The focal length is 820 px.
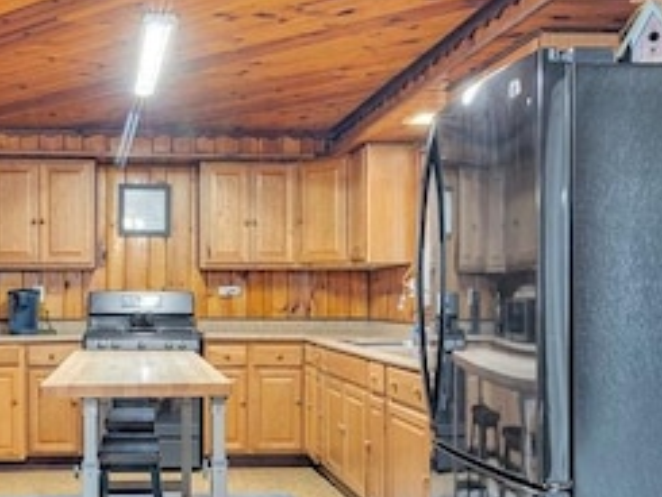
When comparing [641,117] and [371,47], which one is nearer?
[641,117]

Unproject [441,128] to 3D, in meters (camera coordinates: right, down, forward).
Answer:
(0.32, -0.36, 2.68)

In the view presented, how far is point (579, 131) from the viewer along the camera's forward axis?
213cm

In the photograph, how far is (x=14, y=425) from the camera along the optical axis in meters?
4.96

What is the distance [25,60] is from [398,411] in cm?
247

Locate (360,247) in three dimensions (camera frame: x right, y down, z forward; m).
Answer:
(0.17, 0.00, 5.60)

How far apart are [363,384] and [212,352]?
142 cm

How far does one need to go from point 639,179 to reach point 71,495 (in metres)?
3.53

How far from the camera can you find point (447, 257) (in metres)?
2.59

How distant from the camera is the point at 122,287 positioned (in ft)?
18.9

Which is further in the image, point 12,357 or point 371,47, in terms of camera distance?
point 12,357

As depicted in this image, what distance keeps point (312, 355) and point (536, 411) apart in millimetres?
3336

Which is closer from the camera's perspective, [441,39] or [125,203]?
[441,39]

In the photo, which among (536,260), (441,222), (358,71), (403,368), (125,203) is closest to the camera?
(536,260)

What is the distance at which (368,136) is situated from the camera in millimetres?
5274

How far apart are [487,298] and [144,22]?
190 centimetres

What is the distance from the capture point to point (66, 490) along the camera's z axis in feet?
14.9

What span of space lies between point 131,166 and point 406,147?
192 cm

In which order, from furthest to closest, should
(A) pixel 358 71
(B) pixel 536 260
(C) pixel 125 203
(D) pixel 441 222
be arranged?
(C) pixel 125 203, (A) pixel 358 71, (D) pixel 441 222, (B) pixel 536 260

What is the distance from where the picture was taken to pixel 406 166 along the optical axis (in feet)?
18.2

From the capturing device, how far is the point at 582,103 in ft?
7.03

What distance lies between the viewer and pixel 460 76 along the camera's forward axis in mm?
4017

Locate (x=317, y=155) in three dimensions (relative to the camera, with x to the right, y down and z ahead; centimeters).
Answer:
(-13, -64, 594)
